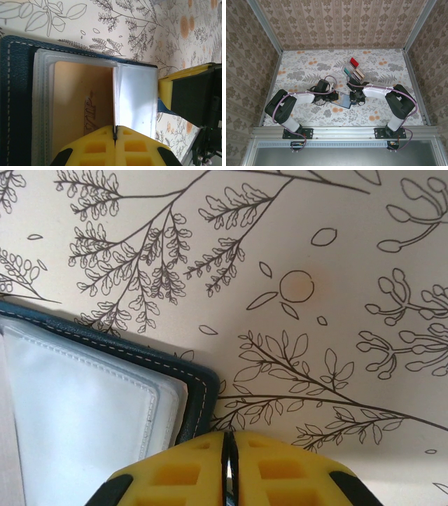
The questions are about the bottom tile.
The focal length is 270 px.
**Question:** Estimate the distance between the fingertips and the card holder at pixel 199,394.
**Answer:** Roughly 24 millimetres.

